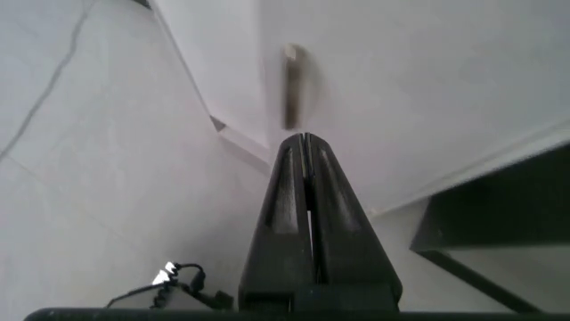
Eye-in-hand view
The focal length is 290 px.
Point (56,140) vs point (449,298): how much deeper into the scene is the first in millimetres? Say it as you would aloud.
one hundred eighty-eight millimetres
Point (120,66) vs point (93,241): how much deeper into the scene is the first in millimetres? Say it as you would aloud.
one hundred fifty-nine millimetres
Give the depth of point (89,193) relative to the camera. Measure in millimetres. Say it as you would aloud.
nine hundred eighty-eight millimetres
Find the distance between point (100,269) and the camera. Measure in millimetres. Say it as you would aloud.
nine hundred twenty-seven millimetres
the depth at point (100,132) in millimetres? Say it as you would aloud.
one thousand thirty-five millimetres
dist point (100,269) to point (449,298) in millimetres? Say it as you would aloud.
one thousand eighty-seven millimetres
